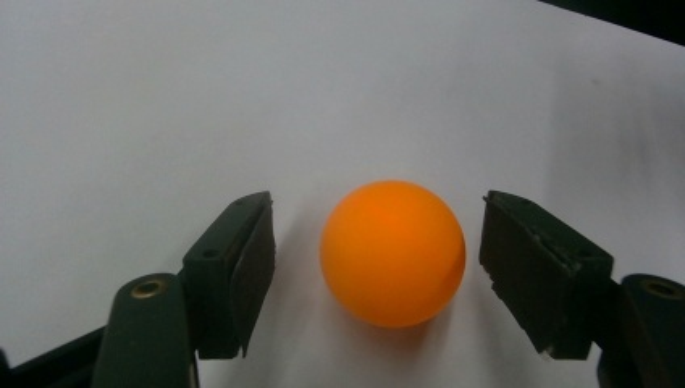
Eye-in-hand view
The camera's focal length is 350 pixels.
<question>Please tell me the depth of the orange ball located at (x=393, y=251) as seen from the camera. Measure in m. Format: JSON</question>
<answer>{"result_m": 0.082}</answer>
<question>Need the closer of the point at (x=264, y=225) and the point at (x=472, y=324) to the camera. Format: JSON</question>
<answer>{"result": "point at (x=264, y=225)"}</answer>
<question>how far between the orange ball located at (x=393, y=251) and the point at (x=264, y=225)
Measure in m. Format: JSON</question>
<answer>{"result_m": 0.032}</answer>
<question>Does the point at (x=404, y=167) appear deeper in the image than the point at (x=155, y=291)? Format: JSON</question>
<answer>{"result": true}</answer>
